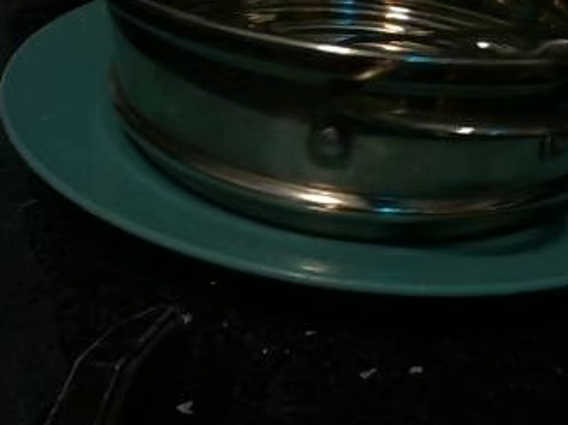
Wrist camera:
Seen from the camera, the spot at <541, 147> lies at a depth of 6.3 in.
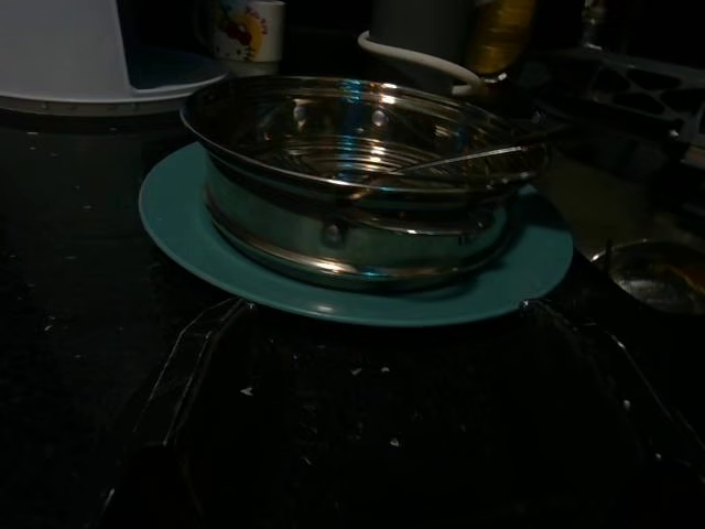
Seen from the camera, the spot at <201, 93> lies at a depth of 8.4 in.
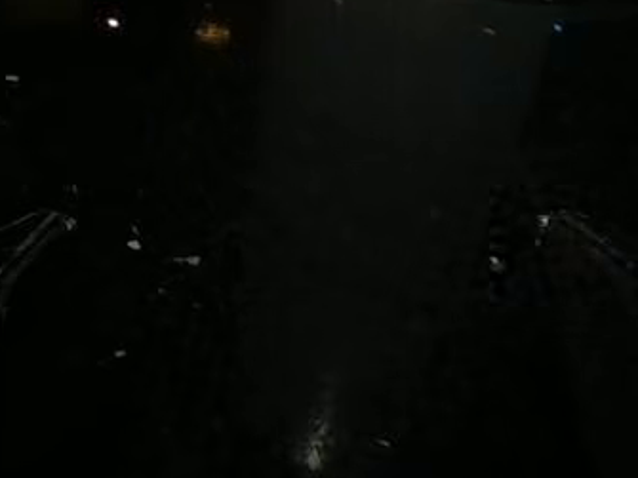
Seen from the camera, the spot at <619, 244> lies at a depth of 3.9 in.
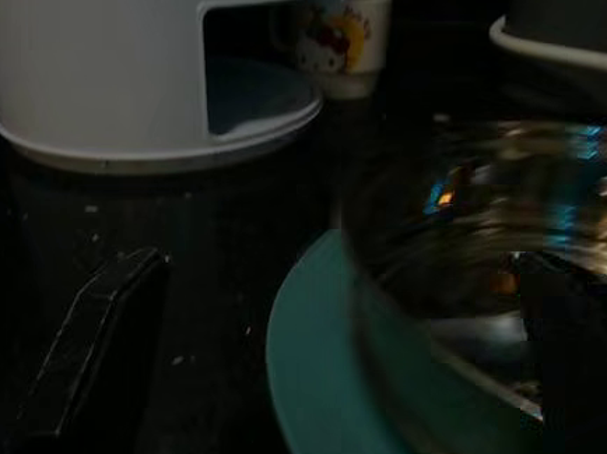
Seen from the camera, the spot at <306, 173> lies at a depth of 13.7 in.
